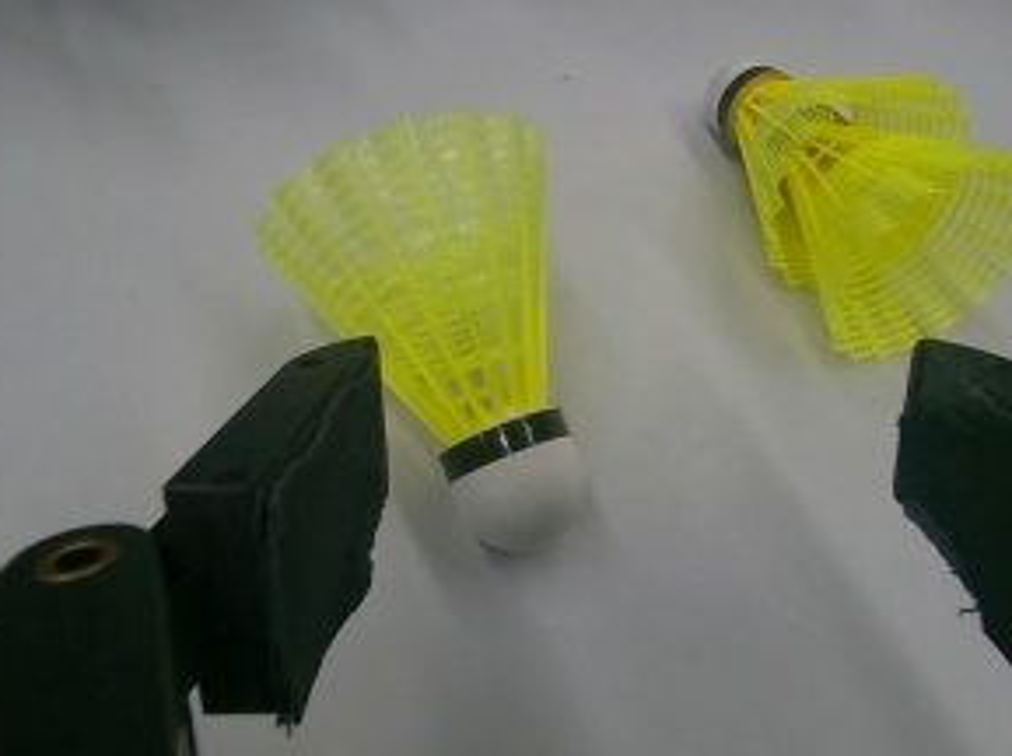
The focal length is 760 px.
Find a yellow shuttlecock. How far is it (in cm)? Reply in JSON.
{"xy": [842, 187], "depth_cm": 19.4}
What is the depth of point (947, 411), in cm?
8.8
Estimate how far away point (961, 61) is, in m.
0.33
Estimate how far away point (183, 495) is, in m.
0.07
